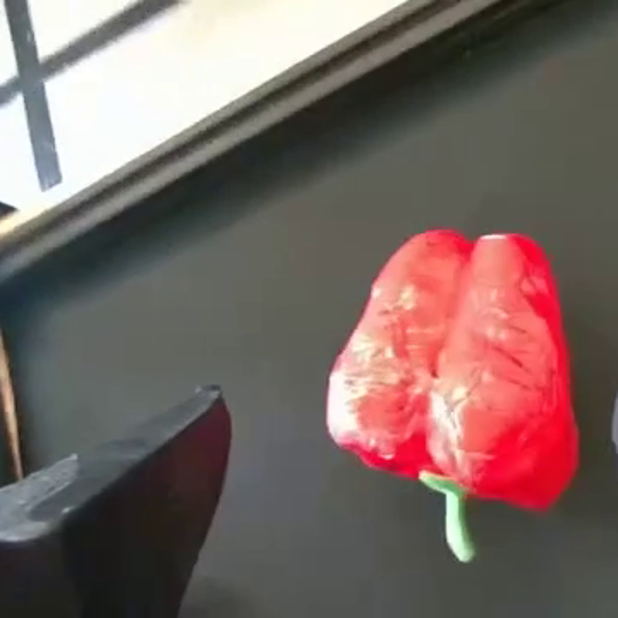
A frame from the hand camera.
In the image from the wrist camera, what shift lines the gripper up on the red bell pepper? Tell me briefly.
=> The move is 0.3 inches right and 0.3 inches down.
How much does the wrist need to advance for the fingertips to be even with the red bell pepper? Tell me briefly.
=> 0.6 inches or so.
